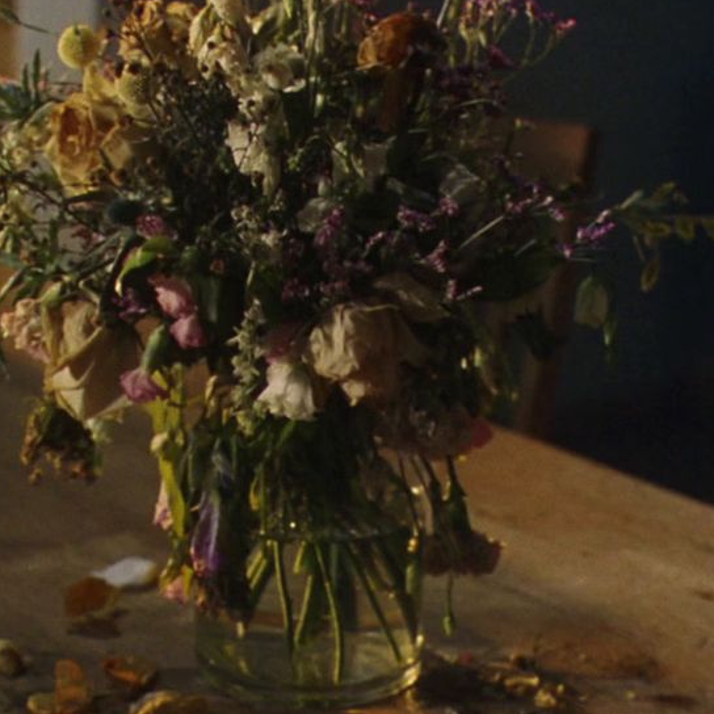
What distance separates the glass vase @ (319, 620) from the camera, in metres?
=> Roughly 1.504 m.
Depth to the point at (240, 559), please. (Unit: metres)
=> I'd say 1.475 m.
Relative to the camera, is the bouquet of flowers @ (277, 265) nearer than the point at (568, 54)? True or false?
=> true
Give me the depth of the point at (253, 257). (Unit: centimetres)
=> Maybe 142.1 cm.
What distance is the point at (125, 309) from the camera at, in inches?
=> 57.1 in from the camera.
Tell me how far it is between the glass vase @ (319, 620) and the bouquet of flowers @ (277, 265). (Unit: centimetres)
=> Just about 19.7 cm.
